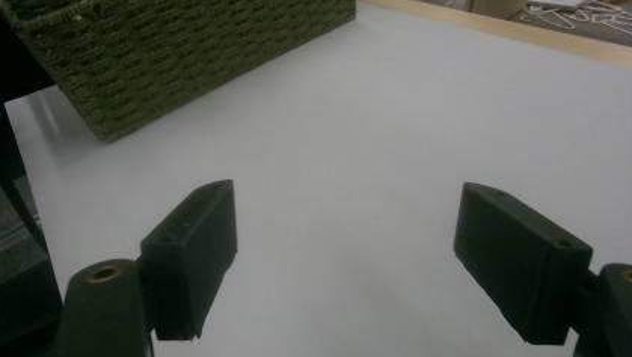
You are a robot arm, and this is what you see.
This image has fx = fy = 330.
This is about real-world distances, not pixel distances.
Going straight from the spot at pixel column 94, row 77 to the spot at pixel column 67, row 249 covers 16cm.
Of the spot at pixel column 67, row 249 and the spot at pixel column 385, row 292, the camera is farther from the spot at pixel column 67, row 249.
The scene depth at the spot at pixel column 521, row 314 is 8cm.
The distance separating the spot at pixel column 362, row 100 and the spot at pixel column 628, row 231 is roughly 23cm.
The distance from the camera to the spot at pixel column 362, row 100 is 34cm.
